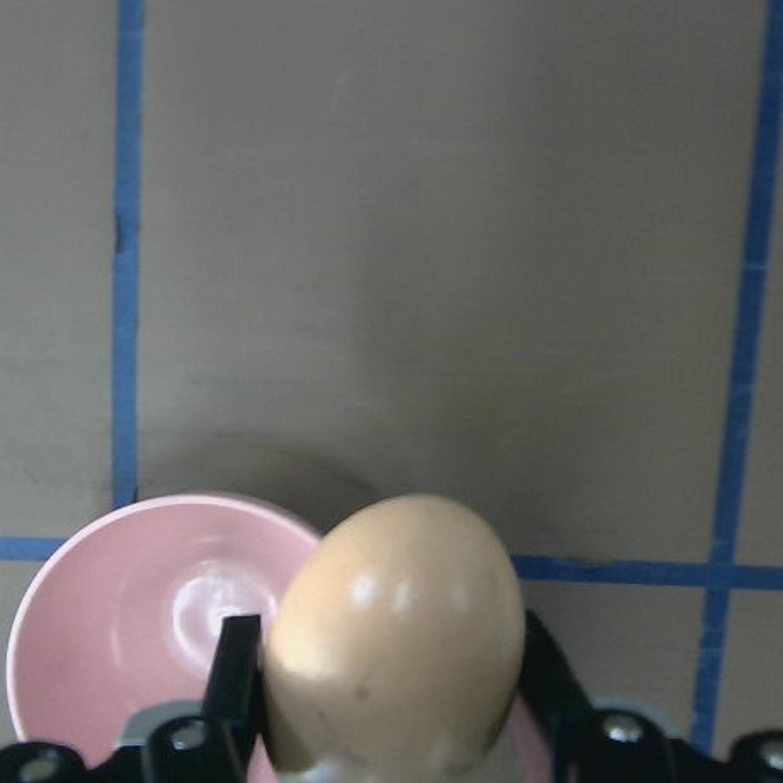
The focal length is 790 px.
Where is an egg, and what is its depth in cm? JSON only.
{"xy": [394, 647], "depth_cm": 13.0}
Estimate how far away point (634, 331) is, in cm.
30.2
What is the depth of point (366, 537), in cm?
14.4
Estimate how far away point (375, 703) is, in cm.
13.0
